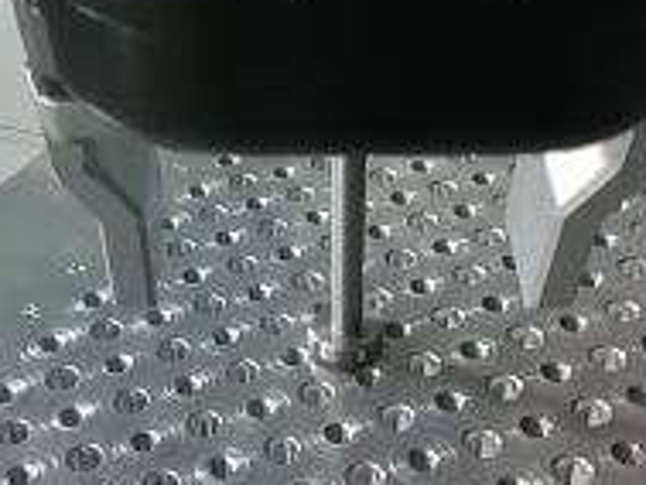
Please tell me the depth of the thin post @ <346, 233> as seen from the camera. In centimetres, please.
That's 24.4 centimetres.
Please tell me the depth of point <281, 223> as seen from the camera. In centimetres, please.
That's 31.1 centimetres.
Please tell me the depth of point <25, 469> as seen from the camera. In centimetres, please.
That's 23.0 centimetres.
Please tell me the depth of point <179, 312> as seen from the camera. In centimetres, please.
That's 27.7 centimetres.
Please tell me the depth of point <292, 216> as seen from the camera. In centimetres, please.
That's 31.2 centimetres.
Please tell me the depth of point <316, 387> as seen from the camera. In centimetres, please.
That's 25.4 centimetres.
